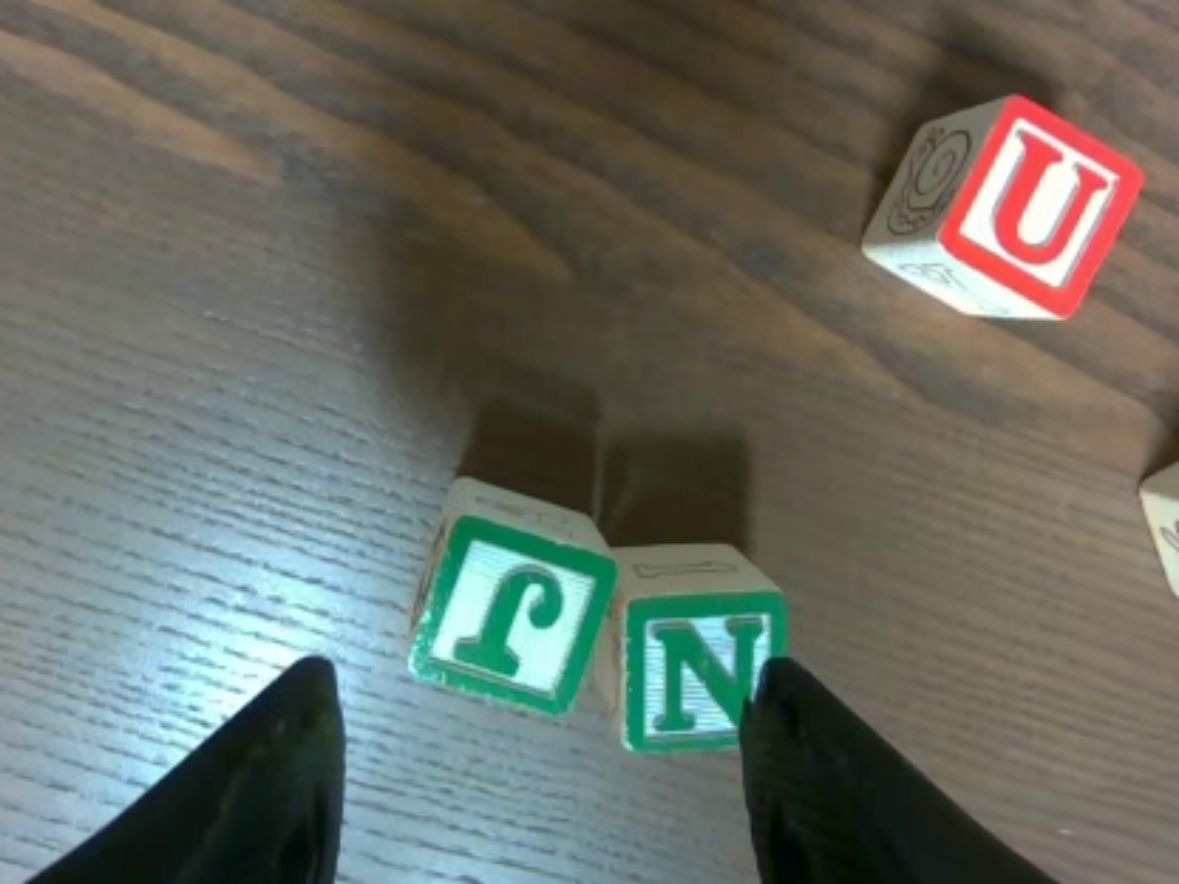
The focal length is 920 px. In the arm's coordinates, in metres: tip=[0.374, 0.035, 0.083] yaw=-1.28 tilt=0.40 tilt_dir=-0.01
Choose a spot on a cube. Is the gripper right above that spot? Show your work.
Cube: at (514, 593)
Going straight down, the gripper lands at: (485, 559)
Error right in the picture ≈ 0.005 m
Error up in the picture ≈ -0.006 m
Picture right, in the arm's axes = (cos(yaw), sin(yaw)) = (cos(-1.28), sin(-1.28)) = (0.287, -0.958)
Picture up, in the arm's axes = (-sin(yaw), cos(yaw)) = (0.958, 0.287)
Move = error right * picture right + error up * picture up = 0.005 * (0.287, -0.958) + (-0.006) * (0.958, 0.287) = (-0.004, -0.007) m
Target = tip + move = (0.374, 0.035) + (-0.004, -0.007) = (0.370, 0.028) m
Length of the move = sqrt((-0.004)^2 + (-0.007)^2) = 0.008 m
Lined up (within 0.02 m)? 0.008 < 0.02, so yes
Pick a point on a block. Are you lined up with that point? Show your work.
Block: at (1013, 196)
Going straight down, the gripper lands at: (485, 559)
Error right in the picture ≈ 0.092 m
Error up in the picture ≈ 0.062 m
Picture right, in the arm's axes = (cos(yaw), sin(yaw)) = (cos(-1.28), sin(-1.28)) = (0.287, -0.958)
Picture up, in the arm's axes = (-sin(yaw), cos(yaw)) = (0.958, 0.287)
Move = error right * picture right + error up * picture up = 0.092 * (0.287, -0.958) + 0.062 * (0.958, 0.287) = (0.086, -0.070) m
Target = tip + move = (0.374, 0.035) + (0.086, -0.070) = (0.460, -0.035) m
Length of the move = sqrt(0.086^2 + (-0.070)^2) = 0.111 m
Lined up (within 0.02 m)? 0.111 >= 0.02, so no
